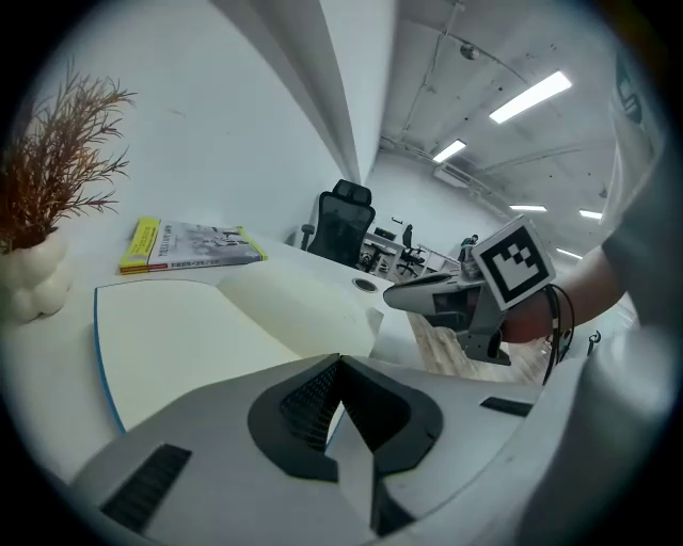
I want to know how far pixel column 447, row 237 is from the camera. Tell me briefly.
Relative to the camera, pixel column 447, row 237 sits at a depth of 4370 millimeters.
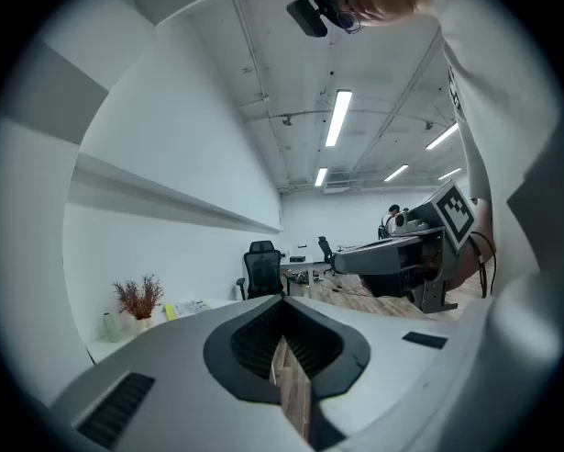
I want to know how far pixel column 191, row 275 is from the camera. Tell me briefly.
Relative to the camera, pixel column 191, row 275 sits at a depth of 901 millimeters.
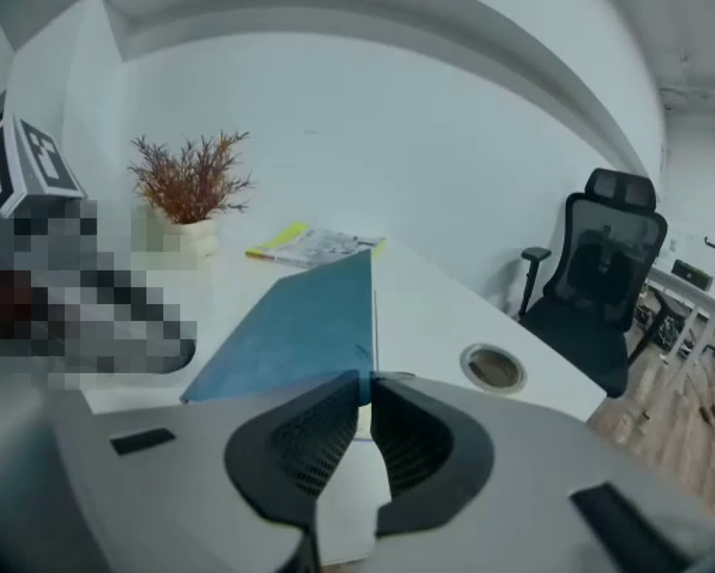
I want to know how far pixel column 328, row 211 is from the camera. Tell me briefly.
Relative to the camera, pixel column 328, row 211 sits at a depth of 555 millimeters.
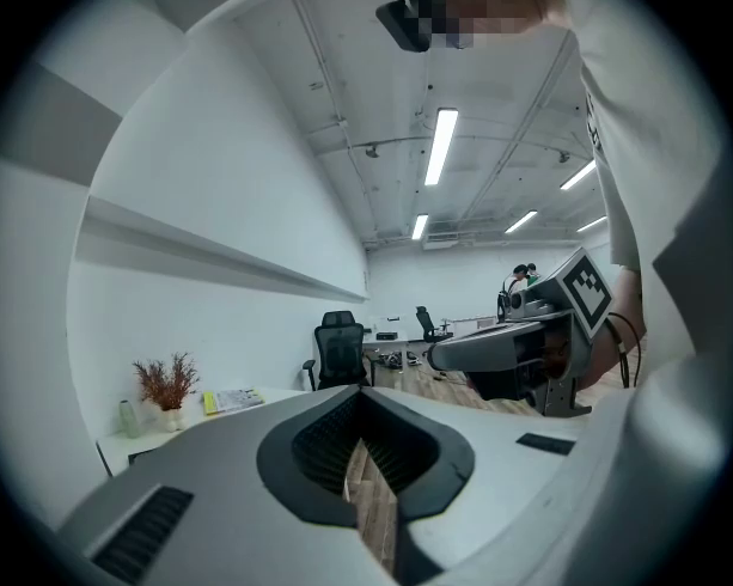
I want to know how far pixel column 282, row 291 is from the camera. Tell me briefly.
Relative to the camera, pixel column 282, row 291 sits at a depth of 1374 millimeters.
